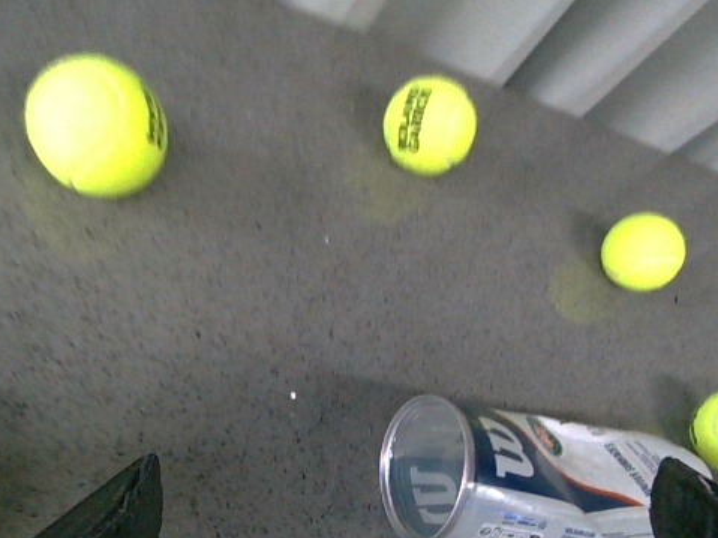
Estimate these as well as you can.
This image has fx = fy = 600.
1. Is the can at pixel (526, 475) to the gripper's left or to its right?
right
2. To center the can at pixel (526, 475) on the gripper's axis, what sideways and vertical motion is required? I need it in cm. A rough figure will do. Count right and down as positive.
(8, 13)
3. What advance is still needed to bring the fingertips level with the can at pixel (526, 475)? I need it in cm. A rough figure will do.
15
